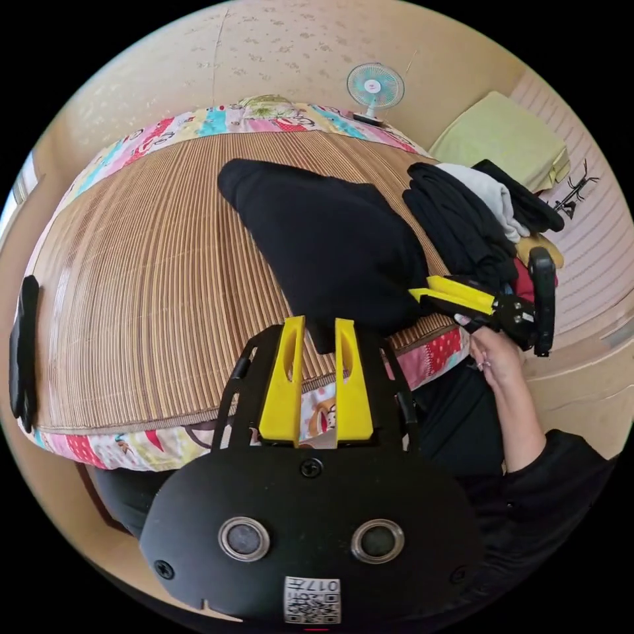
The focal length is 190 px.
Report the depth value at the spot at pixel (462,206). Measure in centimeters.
That's 31.1 cm.

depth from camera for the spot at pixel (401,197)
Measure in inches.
That's 18.2 in.

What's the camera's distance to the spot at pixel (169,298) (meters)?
Roughly 0.227 m from the viewpoint.

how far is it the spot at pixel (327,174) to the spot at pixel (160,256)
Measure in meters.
About 0.466 m, straight-line.

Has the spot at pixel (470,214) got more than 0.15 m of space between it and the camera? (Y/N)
Y

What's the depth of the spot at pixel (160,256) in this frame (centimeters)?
24.5 cm from the camera.

